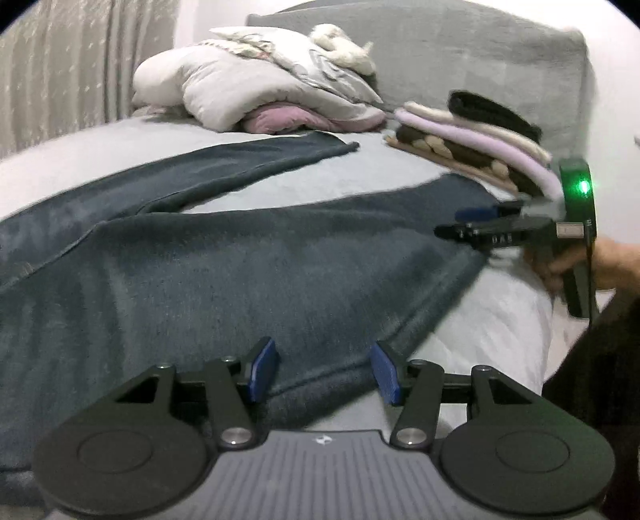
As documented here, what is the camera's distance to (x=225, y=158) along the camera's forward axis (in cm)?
45.6

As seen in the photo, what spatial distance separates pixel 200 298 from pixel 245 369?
9.6cm

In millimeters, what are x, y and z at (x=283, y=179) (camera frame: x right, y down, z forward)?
(-55, -140, 408)

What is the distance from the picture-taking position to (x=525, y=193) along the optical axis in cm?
54.9

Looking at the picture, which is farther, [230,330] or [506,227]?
[506,227]

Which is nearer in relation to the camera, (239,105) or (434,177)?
(434,177)

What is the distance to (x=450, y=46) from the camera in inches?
29.97

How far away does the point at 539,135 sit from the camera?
0.528 metres

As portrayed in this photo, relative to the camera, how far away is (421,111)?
64.0 cm

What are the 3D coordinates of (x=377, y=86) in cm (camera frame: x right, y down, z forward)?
(21.4, -74.5, 97.9)

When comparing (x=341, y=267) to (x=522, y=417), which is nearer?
(x=522, y=417)

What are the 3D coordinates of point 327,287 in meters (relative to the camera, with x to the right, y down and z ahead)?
(0.004, 0.007, 0.208)

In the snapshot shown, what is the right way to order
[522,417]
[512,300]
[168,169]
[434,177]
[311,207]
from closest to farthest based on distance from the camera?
[522,417] → [512,300] → [311,207] → [168,169] → [434,177]

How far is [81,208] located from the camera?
0.264m

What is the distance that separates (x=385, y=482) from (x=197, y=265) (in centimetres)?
19.8

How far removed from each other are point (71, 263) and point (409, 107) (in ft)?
2.524

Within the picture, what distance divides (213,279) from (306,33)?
152.9cm

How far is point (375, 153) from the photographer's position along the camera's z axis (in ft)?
2.087

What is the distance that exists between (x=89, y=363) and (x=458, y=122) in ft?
2.539

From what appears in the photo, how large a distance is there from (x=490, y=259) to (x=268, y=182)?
298mm

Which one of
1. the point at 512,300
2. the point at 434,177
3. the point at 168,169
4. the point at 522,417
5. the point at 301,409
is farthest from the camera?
the point at 434,177

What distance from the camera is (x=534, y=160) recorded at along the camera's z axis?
0.503 meters

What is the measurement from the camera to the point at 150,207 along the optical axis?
0.254 m
